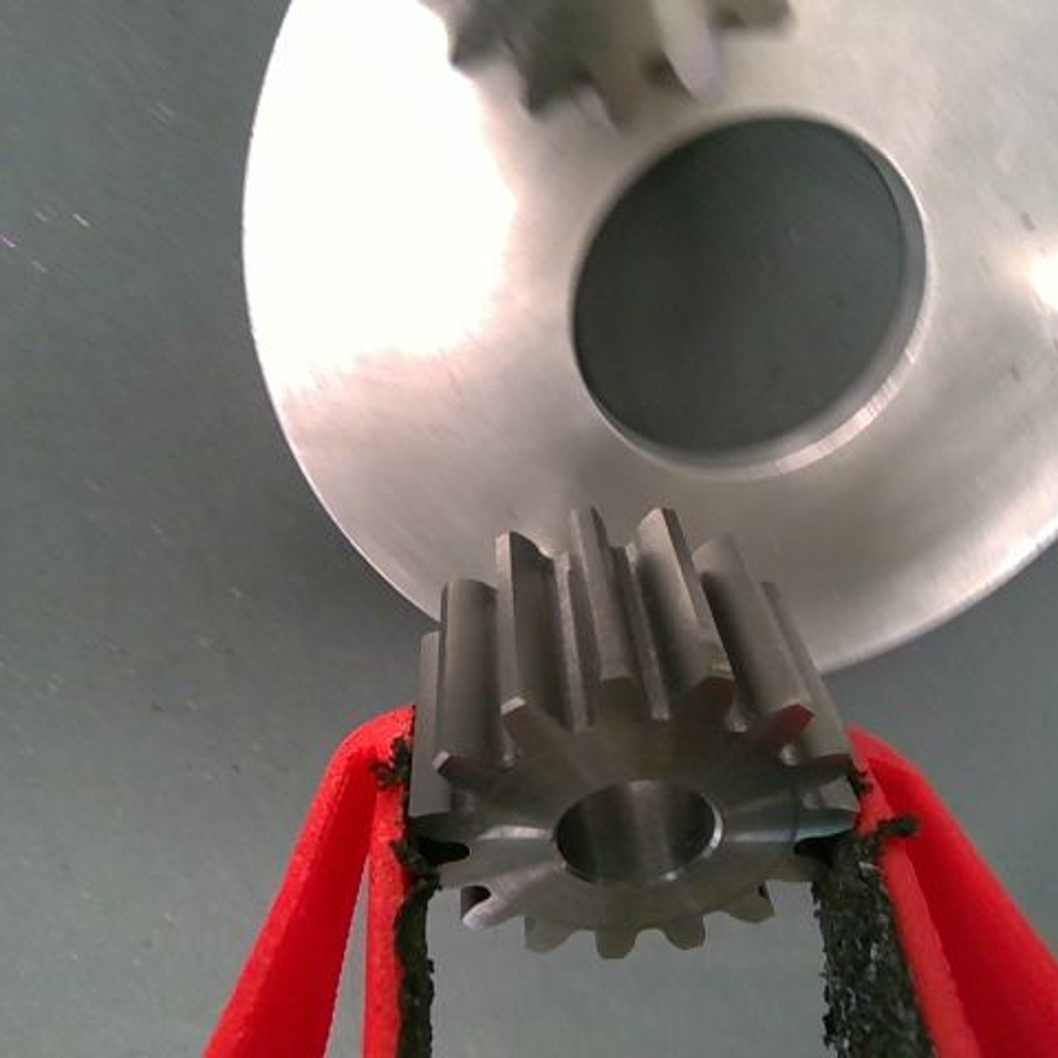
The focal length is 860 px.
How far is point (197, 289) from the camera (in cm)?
11.8
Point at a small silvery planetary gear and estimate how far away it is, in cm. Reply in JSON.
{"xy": [633, 754], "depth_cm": 7.4}
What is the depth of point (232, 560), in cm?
14.0
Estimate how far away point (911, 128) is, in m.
0.112
